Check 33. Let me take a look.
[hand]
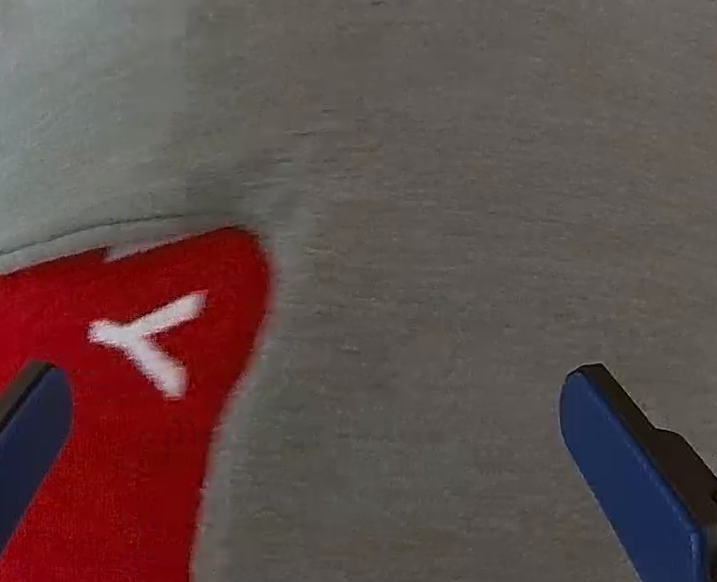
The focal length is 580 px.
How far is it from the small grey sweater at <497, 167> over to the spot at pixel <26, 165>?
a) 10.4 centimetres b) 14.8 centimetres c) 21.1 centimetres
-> b
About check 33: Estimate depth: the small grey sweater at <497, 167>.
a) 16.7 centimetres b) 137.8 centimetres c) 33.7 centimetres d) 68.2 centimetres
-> a
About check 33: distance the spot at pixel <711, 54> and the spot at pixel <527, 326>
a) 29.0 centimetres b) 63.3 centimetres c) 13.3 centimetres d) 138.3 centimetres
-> c
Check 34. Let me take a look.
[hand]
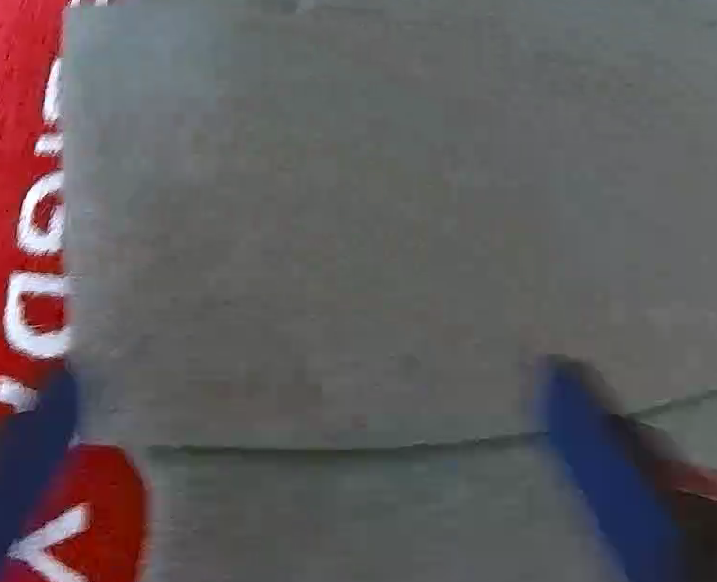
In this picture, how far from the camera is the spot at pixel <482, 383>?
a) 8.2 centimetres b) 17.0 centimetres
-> b
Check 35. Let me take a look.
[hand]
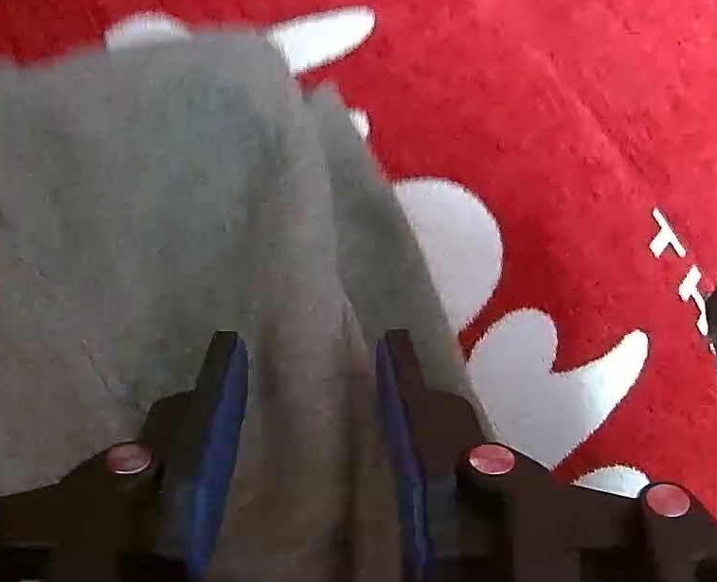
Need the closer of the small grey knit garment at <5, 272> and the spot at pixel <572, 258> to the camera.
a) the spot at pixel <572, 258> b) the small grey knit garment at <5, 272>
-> b
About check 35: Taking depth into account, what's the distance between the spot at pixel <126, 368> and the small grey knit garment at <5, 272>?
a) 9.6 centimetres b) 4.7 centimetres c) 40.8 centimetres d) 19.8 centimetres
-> b
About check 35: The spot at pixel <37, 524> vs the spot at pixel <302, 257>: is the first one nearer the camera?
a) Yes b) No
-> a
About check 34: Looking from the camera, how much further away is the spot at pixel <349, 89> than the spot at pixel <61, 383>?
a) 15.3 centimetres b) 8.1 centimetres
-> b
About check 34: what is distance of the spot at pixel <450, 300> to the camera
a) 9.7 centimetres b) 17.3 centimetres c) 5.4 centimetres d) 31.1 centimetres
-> b
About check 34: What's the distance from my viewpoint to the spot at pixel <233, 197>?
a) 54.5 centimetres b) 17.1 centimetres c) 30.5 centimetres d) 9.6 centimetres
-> b
